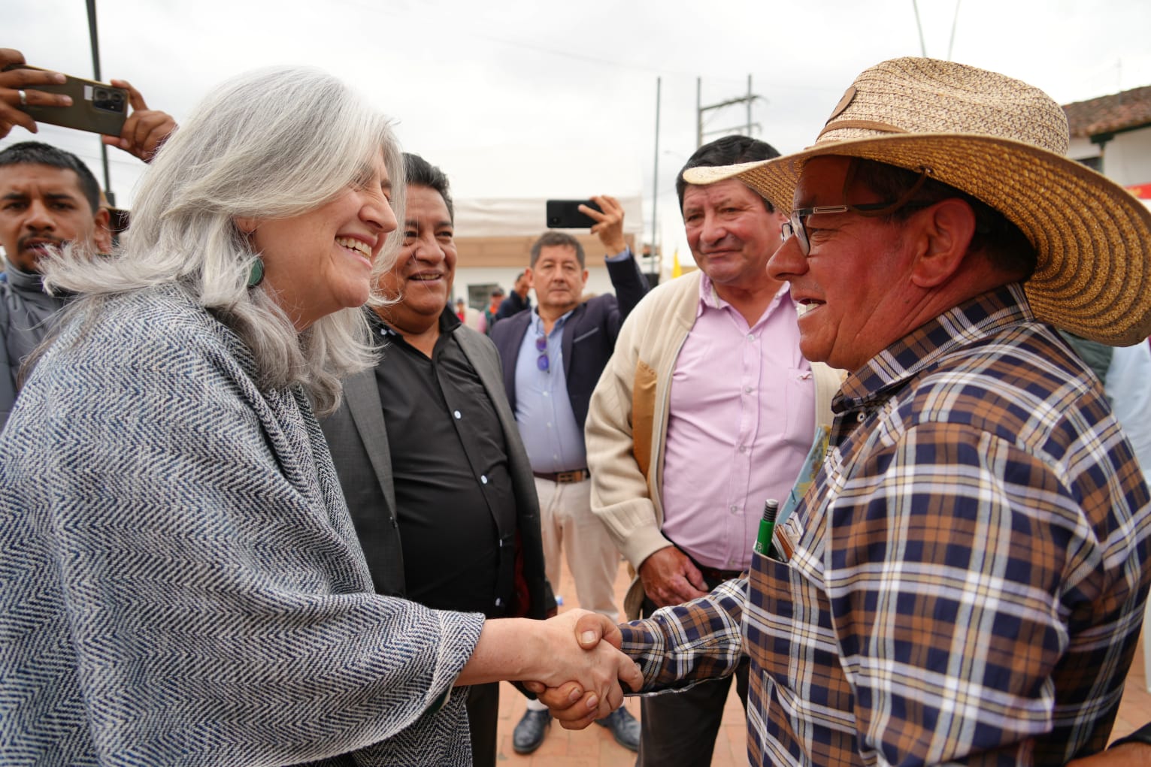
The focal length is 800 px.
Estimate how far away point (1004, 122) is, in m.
0.873
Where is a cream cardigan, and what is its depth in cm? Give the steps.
Position in the image: (645, 424)
Endpoints: (628, 617), (697, 272)
Size in the image = sqrt((697 - 628)^2 + (617 - 272)^2) = 352 px
True size: about 74.5 cm
Distance from the camera = focal length * true size / size in the image = 800 * 74.5 / 352 = 169.3 cm
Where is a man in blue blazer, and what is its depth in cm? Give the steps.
Position in the image: (561, 412)
Endpoints: (528, 752), (583, 209)
Size in the image = sqrt((583 - 528)^2 + (752 - 209)^2) = 546 px
True size: about 166.4 cm
Distance from the camera = focal length * true size / size in the image = 800 * 166.4 / 546 = 243.8 cm
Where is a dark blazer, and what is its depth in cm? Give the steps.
Position in the image: (380, 494)
Endpoints: (343, 398), (555, 600)
Size in the image = sqrt((555 - 343)^2 + (600 - 398)^2) = 293 px
True size: about 49.6 cm
Distance from the camera = focal length * true size / size in the image = 800 * 49.6 / 293 = 135.4 cm
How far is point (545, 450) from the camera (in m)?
2.395
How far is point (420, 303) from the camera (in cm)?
150.4
